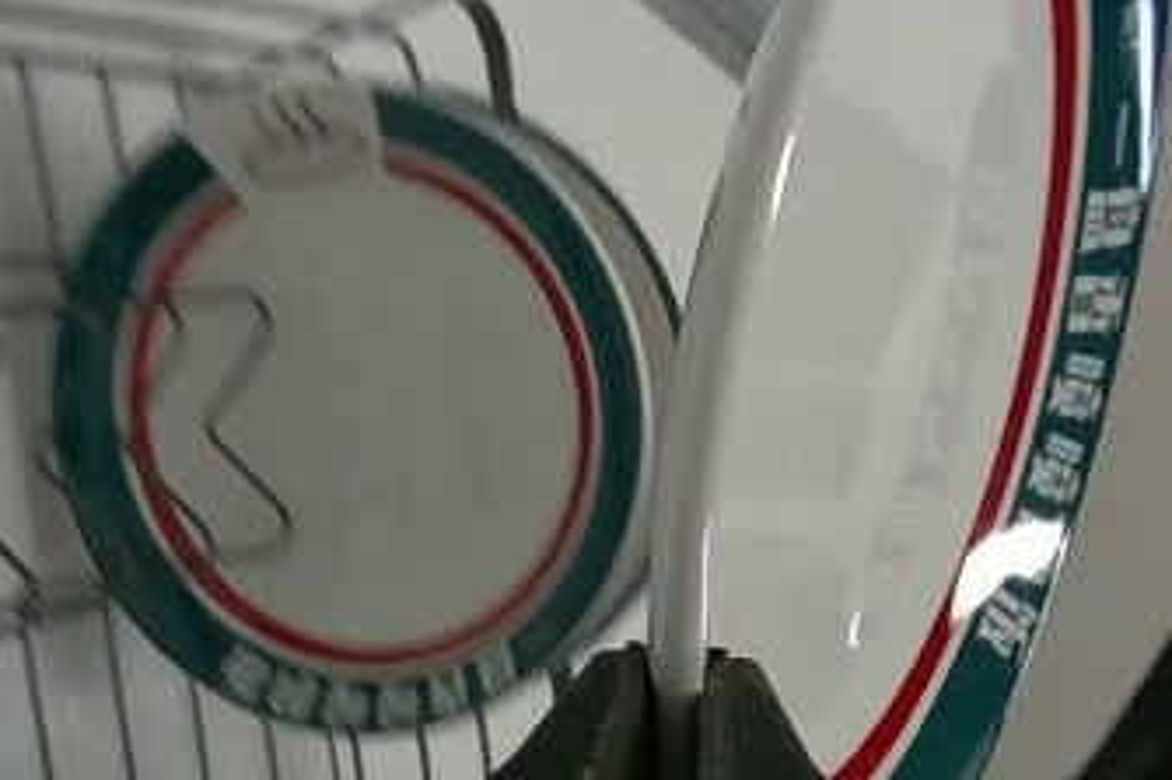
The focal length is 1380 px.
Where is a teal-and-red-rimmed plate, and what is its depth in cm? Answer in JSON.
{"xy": [355, 379], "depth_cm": 41.5}
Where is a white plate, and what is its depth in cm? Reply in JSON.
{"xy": [914, 274], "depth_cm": 20.8}
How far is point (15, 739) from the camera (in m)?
0.43
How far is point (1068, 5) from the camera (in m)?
0.22
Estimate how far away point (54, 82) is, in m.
0.44
